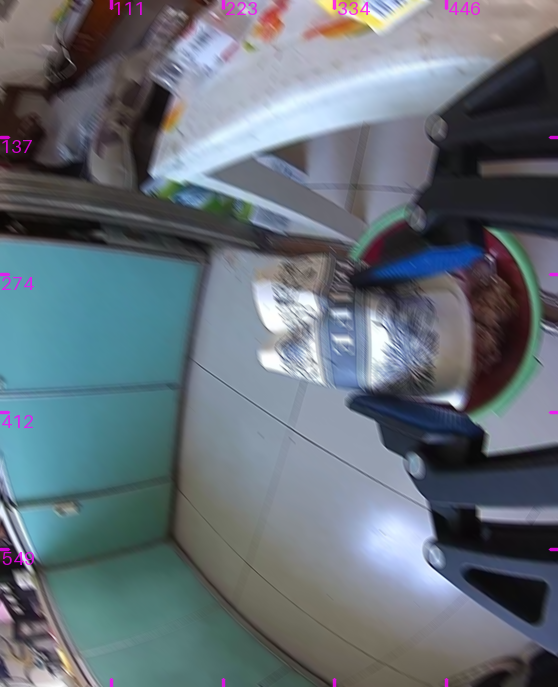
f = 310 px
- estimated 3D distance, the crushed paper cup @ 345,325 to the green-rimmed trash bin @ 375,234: 27 centimetres.
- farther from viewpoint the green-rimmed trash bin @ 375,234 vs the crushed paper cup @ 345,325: The green-rimmed trash bin.
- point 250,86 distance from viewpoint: 20 centimetres.
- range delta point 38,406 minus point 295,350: 57 centimetres.
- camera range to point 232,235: 73 centimetres.
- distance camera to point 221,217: 69 centimetres.
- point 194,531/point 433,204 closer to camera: Point 433,204.
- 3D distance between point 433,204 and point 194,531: 139 centimetres.
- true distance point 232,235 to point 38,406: 73 centimetres.
